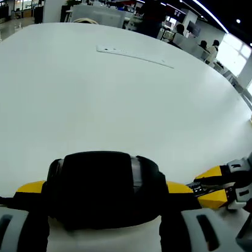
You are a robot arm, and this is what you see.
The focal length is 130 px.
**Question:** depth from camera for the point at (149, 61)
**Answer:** Roughly 0.402 metres.

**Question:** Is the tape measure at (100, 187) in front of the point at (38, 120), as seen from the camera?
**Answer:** Yep

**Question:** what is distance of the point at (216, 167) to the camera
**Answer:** Around 0.158 metres.

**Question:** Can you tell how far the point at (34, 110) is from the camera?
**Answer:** The camera is 0.152 metres from the point at (34, 110).

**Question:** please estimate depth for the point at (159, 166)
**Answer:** Approximately 0.167 metres.

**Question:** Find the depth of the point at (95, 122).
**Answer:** About 0.176 metres.

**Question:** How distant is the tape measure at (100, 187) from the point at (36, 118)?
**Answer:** The distance is about 0.141 metres.

